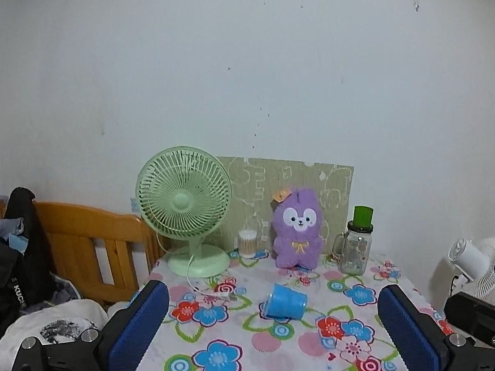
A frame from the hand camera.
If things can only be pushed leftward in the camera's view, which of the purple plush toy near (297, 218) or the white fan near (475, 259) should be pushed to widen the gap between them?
The purple plush toy

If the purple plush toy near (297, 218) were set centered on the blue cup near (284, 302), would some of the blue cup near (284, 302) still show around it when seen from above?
No

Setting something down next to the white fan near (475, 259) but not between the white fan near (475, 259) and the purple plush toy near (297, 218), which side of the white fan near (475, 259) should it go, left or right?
Right

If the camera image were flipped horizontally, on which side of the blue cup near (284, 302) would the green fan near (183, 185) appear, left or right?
Right

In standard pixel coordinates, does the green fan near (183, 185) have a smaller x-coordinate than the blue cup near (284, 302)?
Yes

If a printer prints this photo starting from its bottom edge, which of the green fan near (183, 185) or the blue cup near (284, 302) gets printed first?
The blue cup

